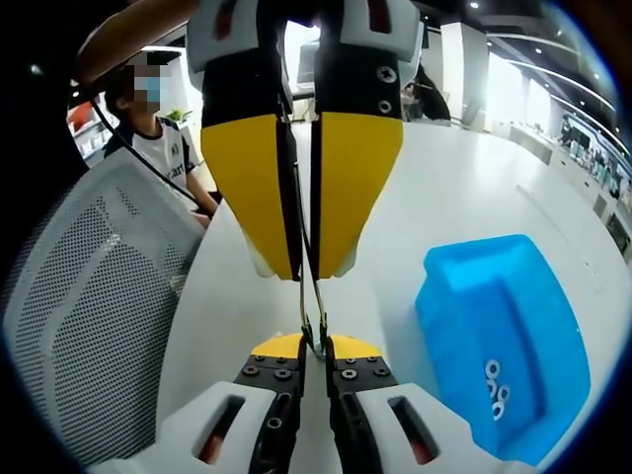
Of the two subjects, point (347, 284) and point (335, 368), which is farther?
point (347, 284)

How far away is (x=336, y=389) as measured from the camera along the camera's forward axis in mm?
62

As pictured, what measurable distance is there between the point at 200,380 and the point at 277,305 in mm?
89

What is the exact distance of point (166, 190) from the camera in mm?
197

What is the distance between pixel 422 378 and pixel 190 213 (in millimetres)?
292

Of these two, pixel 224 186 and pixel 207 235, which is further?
pixel 207 235

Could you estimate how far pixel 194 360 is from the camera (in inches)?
4.77

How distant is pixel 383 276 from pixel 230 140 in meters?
0.156

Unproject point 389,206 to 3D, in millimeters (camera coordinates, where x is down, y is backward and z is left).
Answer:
(-42, -241, -86)

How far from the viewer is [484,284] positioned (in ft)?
0.460

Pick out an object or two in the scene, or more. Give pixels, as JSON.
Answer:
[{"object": "tweezers", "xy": [308, 296]}]

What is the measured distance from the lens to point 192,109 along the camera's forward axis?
2941 millimetres

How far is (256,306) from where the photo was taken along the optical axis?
158mm

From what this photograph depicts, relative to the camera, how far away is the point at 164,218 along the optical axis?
0.627ft

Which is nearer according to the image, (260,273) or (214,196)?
(260,273)

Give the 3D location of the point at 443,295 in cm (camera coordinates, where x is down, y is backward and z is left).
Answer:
(3.0, -9.9, -7.0)

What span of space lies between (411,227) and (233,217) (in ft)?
0.702

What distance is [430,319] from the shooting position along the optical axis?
0.385 feet
